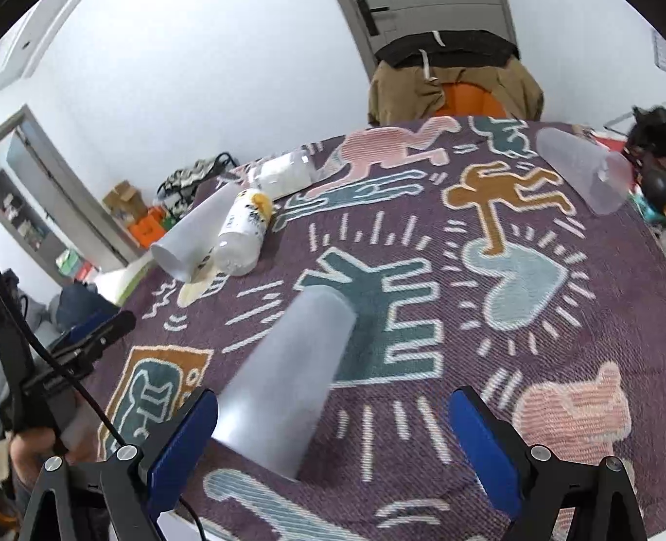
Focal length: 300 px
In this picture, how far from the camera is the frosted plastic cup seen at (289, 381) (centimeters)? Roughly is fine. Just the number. 19
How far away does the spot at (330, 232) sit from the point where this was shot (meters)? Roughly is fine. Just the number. 0.39
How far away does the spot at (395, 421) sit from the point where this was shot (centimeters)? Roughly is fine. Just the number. 21
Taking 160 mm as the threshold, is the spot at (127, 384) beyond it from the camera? Yep.
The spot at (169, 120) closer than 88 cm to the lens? Nope.
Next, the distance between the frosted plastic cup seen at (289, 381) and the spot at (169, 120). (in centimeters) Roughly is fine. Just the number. 219
